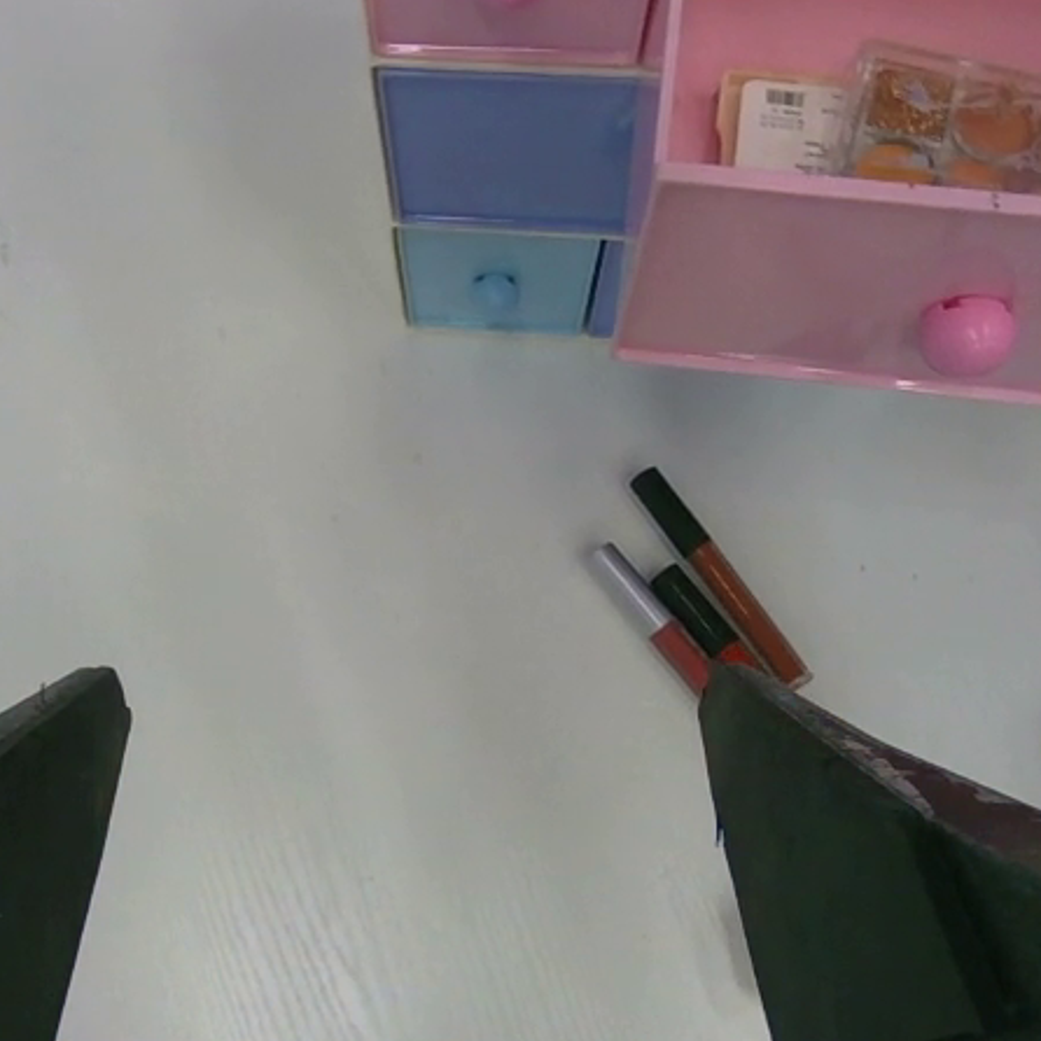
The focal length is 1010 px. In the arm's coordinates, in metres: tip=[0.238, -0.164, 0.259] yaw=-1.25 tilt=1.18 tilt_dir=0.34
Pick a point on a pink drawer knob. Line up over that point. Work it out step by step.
Pink drawer knob: pixel (967, 330)
Where the gripper would land: (448, 802)
Gap right in the image ≈ 0.116 m
Gap up in the image ≈ 0.082 m
Image right, in the arm's axes = (cos(yaw), sin(yaw)) = (cos(-1.25), sin(-1.25)) = (0.315, -0.949)
Image up, in the arm's axes = (-sin(yaw), cos(yaw)) = (0.949, 0.315)
Move = gap right × image right + gap up × image up = 0.116 × (0.315, -0.949) + 0.082 × (0.949, 0.315) = (0.114, -0.084) m
Goal = tip + move = (0.238, -0.164) + (0.114, -0.084) = (0.352, -0.248) m
Length of the move = √(0.114² + (-0.084)²) = 0.142 m
Lined up before moving (within 0.02 m)? 0.142 ≥ 0.02, so no
